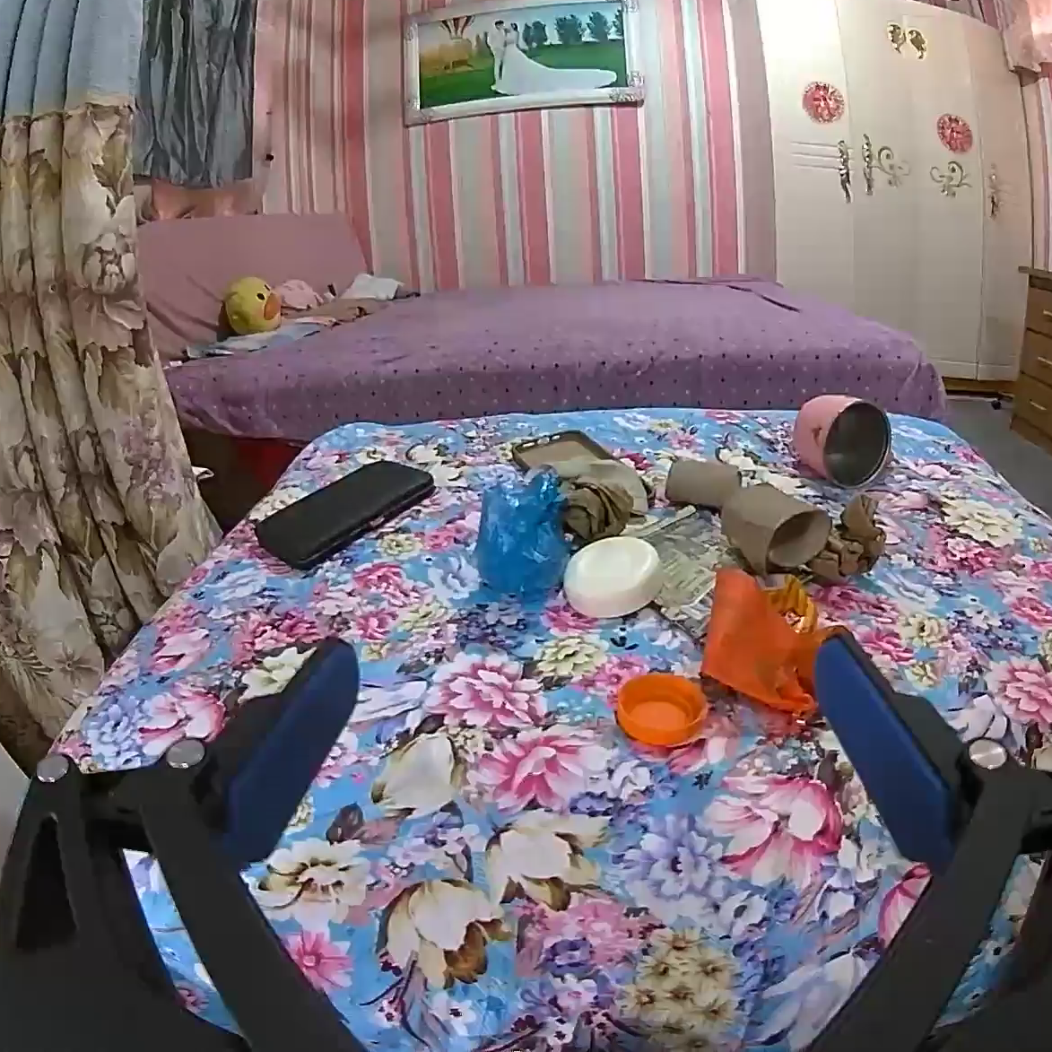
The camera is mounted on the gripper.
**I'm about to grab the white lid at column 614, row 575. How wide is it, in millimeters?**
60 mm wide.

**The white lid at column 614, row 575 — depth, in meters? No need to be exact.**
0.32 m or so.

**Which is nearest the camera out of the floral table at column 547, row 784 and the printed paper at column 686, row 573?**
I'd say the floral table.

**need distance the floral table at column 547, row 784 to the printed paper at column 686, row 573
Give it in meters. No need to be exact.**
About 0.17 m, straight-line.

